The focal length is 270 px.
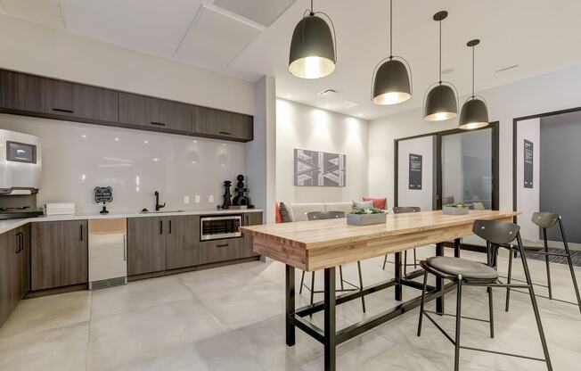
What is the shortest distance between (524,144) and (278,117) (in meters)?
4.86

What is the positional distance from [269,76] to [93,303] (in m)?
3.97

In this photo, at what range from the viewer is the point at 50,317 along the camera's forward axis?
8.28ft

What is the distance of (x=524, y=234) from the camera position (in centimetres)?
523

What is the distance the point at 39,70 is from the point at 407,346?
15.6 ft

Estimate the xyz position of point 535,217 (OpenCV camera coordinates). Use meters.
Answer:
(2.80, 0.36, 3.07)

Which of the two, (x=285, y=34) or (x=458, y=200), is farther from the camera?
(x=458, y=200)

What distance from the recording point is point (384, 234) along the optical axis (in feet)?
5.88

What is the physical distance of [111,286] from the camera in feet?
10.9

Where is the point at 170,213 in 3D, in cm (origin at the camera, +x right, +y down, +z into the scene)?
(-170, 40, 381)

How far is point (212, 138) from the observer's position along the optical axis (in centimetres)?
472

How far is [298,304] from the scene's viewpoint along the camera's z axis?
9.11 feet

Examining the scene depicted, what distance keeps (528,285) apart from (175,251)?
12.5 feet

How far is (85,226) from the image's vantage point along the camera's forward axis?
10.5ft

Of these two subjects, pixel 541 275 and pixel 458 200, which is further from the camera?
pixel 458 200

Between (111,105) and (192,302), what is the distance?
9.14ft

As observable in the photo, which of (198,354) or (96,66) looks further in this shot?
(96,66)

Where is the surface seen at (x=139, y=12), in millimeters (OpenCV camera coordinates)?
(-1684, -1922, 2996)

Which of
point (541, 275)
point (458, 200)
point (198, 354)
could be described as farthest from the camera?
point (458, 200)

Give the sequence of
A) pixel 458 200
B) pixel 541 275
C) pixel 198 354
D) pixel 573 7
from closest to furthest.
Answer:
pixel 198 354, pixel 573 7, pixel 541 275, pixel 458 200

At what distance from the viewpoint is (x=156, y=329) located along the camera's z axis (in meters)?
2.32

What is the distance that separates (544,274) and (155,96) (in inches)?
237

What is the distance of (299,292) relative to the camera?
10.0ft
